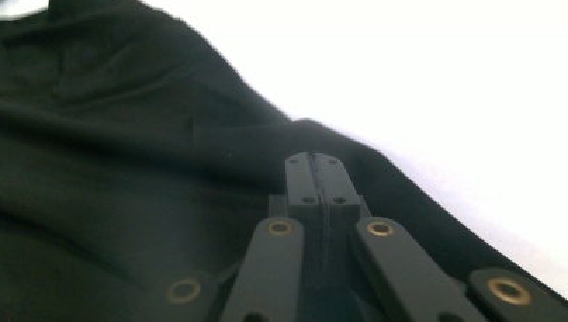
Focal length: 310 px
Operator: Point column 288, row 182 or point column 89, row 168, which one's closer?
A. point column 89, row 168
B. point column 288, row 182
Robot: B. point column 288, row 182
